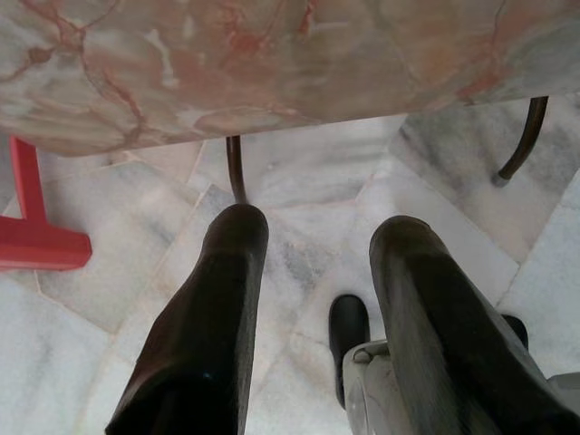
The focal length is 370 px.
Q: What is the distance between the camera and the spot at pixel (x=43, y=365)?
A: The depth is 67.2 cm.
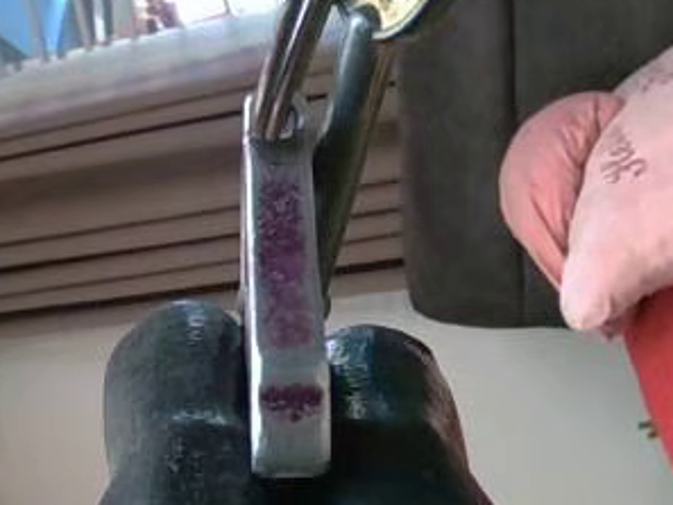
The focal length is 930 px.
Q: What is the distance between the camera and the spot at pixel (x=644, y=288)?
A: The depth is 100.1 cm.
